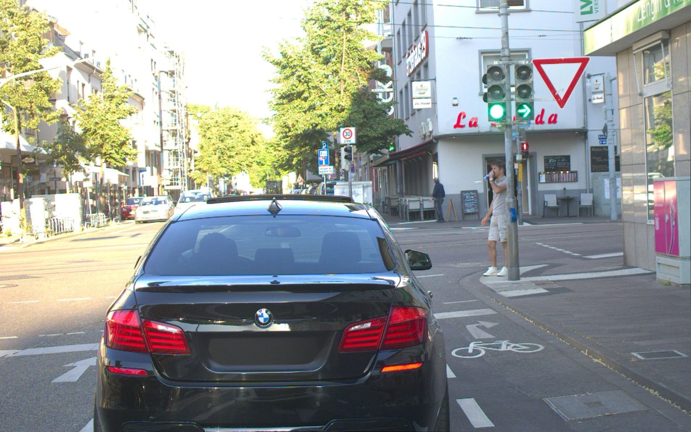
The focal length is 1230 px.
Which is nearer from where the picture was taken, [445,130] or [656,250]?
[656,250]

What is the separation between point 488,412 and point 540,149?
128 feet

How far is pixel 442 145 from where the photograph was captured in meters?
49.4

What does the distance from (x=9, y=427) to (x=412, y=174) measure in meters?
57.3

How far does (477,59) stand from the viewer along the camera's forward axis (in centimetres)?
4670

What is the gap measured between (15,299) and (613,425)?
11871mm

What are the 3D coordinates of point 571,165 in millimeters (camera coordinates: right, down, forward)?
(8673, -1733, 46792)

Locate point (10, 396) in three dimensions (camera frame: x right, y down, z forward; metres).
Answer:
(-2.52, 1.39, 9.34)

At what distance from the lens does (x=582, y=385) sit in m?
9.08

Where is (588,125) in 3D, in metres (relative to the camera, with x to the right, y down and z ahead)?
(9.30, -3.24, 46.79)

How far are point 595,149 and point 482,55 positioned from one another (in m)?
5.59

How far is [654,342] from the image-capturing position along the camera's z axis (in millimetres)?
10595

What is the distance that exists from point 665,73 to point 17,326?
965 centimetres

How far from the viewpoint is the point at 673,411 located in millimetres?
7803

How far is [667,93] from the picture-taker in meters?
17.1

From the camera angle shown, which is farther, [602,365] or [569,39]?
[569,39]

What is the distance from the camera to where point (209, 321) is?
5.79 meters

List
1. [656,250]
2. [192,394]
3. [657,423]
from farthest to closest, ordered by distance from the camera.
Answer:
[656,250], [657,423], [192,394]

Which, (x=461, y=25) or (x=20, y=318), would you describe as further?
(x=461, y=25)

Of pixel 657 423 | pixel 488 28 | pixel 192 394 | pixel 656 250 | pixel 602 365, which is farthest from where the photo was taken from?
pixel 488 28

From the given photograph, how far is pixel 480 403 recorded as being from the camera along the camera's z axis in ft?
28.2

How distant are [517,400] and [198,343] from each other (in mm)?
3578

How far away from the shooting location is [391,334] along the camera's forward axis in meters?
5.76
